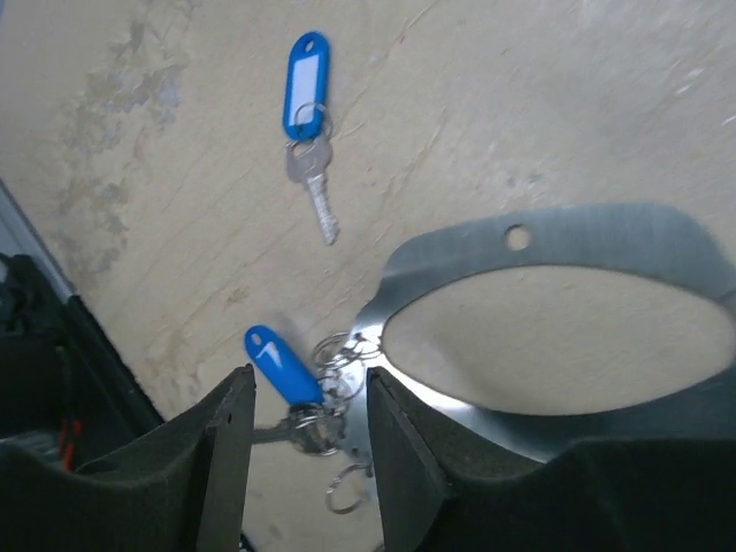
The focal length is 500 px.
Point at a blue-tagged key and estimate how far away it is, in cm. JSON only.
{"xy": [303, 120], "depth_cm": 22.1}
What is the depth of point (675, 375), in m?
0.149
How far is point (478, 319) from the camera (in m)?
0.183
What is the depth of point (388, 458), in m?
0.102
